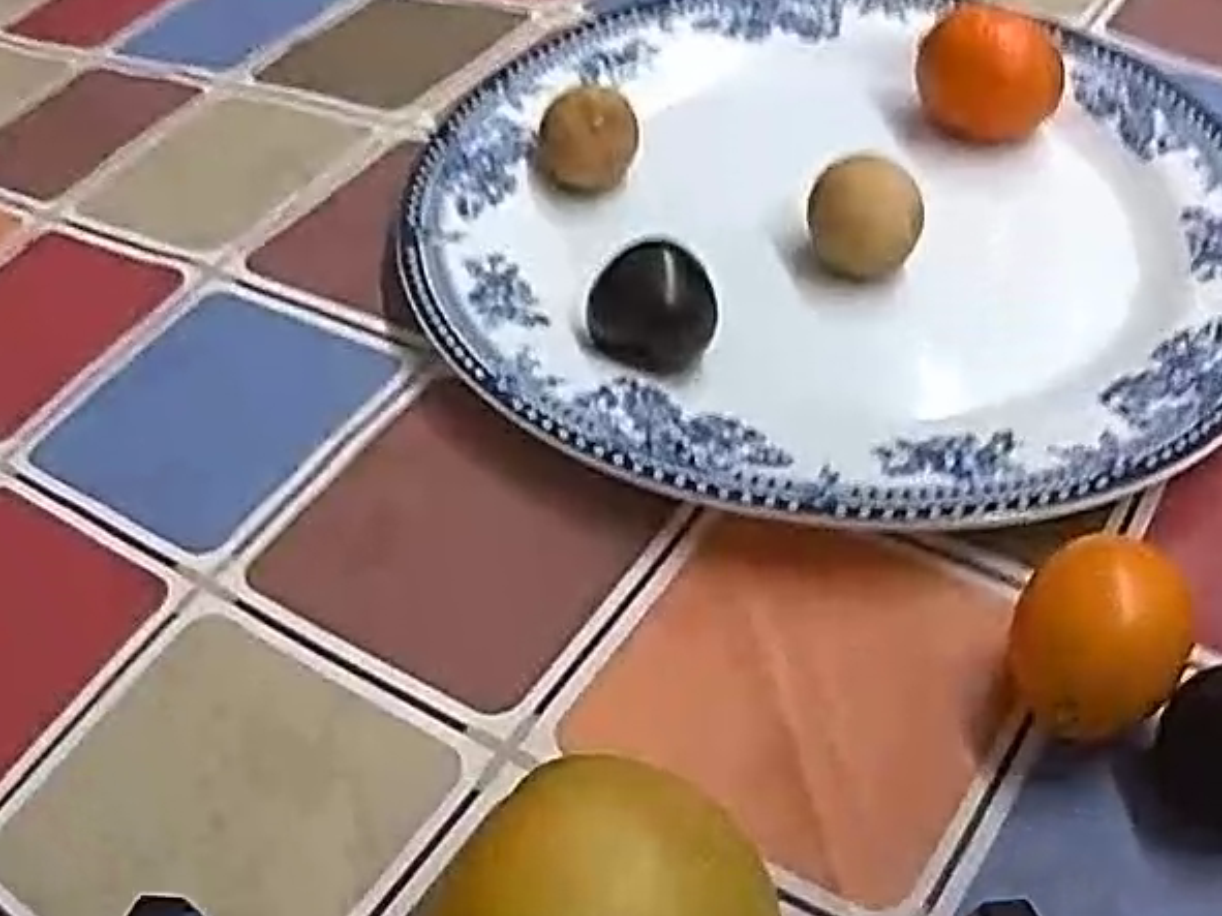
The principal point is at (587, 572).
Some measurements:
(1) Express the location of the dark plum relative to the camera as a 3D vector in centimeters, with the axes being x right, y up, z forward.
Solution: 1.4, 6.0, 26.0
